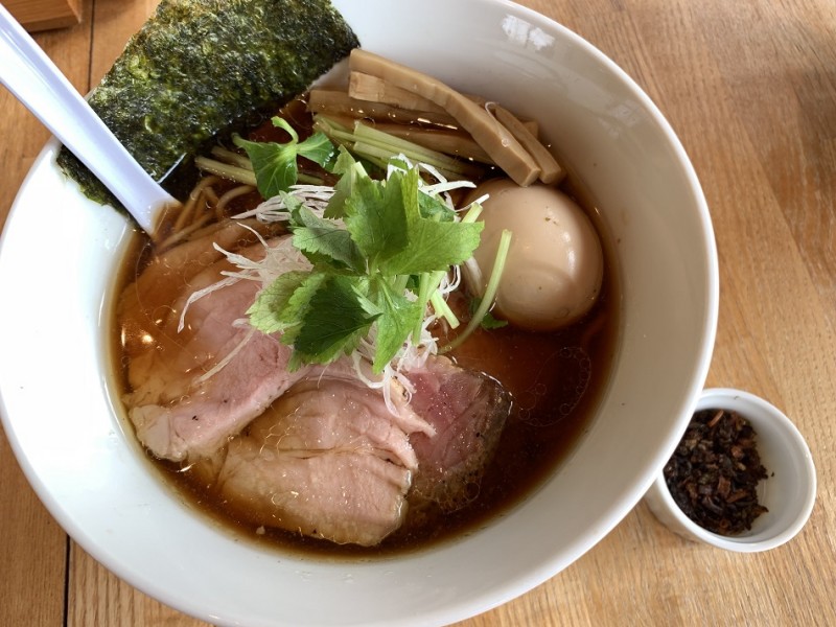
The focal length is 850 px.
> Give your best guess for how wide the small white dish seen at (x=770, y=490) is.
5.0 centimeters
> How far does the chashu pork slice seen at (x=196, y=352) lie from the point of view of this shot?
29.5 centimeters
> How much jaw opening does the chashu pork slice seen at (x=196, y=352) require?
5.8 centimeters
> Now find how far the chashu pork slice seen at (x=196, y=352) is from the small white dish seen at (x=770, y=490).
19.9 centimeters
